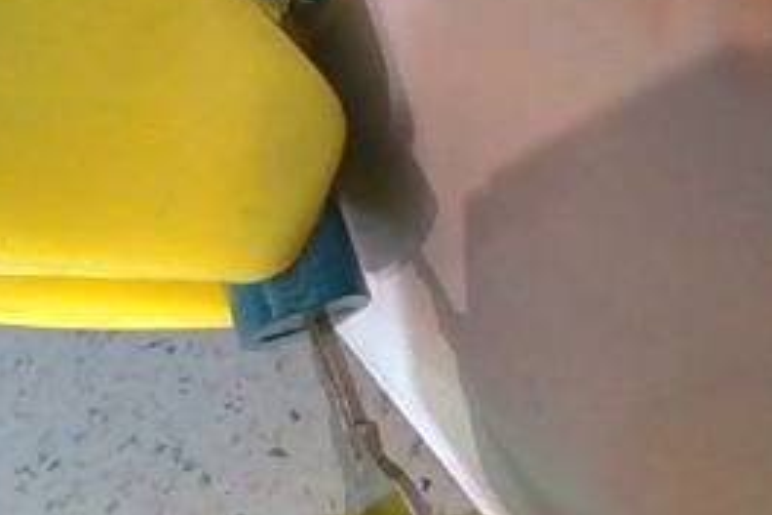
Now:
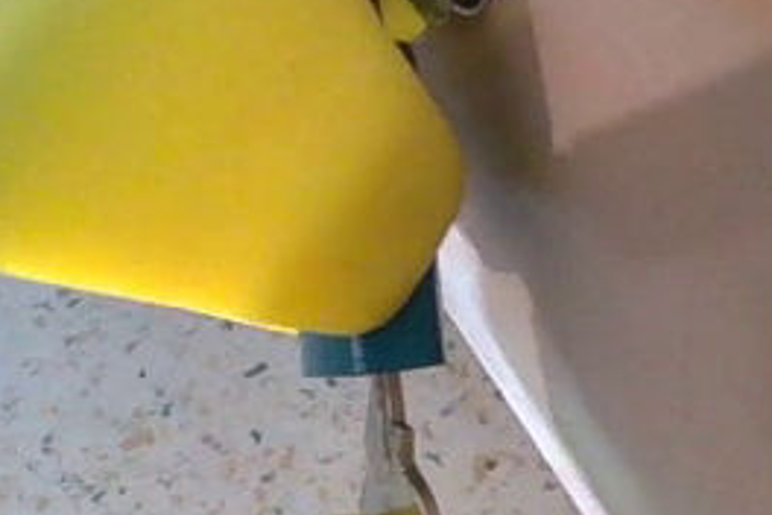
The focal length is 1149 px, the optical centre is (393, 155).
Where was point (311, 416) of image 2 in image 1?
out of view
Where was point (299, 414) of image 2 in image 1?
out of view
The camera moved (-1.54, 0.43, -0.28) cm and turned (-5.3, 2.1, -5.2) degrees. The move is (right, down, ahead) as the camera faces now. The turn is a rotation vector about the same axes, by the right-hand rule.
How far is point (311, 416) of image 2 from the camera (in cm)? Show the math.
In image 1: out of view, so can't triangulate
Depth by eye ≈ 19.6 cm
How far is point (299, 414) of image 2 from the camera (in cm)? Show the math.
In image 1: out of view, so can't triangulate
Depth by eye ≈ 19.7 cm
